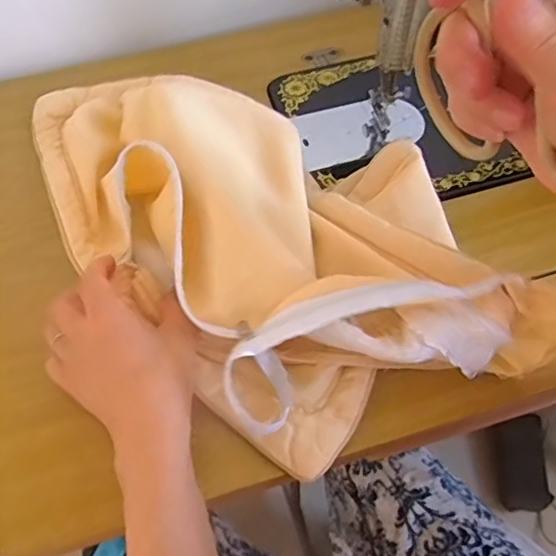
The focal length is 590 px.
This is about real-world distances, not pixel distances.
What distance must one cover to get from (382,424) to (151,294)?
0.170 metres

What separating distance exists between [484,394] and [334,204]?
0.158 metres

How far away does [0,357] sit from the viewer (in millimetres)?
405

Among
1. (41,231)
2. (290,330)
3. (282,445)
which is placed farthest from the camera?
(41,231)

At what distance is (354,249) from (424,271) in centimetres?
5.0

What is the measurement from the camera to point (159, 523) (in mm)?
303

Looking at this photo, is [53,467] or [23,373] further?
[23,373]

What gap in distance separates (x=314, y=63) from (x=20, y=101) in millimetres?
275

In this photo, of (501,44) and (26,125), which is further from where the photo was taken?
(26,125)

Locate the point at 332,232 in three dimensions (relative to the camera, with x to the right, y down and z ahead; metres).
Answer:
(0.036, -0.030, 0.385)

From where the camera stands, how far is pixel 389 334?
34.3cm

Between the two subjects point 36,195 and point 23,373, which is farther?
point 36,195

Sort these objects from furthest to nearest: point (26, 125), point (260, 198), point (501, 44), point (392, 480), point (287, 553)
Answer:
point (287, 553)
point (392, 480)
point (26, 125)
point (260, 198)
point (501, 44)

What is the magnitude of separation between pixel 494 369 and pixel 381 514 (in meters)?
0.320

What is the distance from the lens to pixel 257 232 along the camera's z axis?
1.208 ft

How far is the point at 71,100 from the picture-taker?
1.644 feet

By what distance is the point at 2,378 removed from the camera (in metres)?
0.396

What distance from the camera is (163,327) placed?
1.244 ft

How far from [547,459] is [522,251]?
0.804 metres

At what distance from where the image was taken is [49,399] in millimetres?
382

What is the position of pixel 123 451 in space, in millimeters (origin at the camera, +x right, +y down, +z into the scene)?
(-84, 94, 319)

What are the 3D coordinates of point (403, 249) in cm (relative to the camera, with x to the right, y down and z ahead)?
(7.6, -1.7, 35.3)

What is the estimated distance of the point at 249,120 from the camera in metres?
0.437
